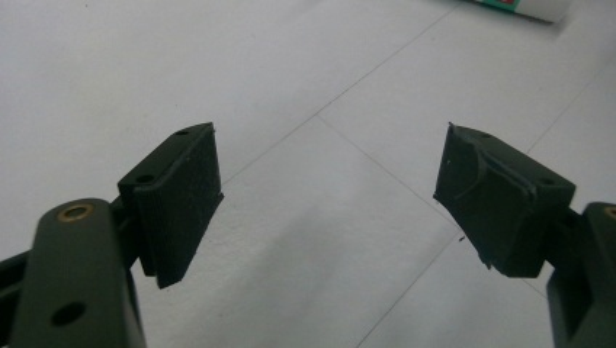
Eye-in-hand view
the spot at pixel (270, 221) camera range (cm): 14
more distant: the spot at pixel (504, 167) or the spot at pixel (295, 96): spot at pixel (295, 96)
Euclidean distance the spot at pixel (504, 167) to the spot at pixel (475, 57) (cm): 14
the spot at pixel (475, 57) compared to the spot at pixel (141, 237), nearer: spot at pixel (141, 237)
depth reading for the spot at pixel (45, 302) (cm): 5
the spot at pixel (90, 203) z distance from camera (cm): 7
